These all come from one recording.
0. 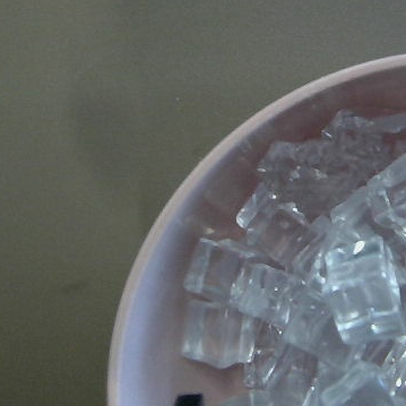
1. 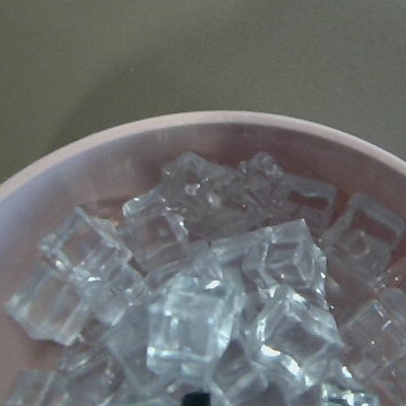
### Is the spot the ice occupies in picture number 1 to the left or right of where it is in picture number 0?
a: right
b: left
b

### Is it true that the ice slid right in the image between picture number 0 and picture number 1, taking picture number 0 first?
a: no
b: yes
a

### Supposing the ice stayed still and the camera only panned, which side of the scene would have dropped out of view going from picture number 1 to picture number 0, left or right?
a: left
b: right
b

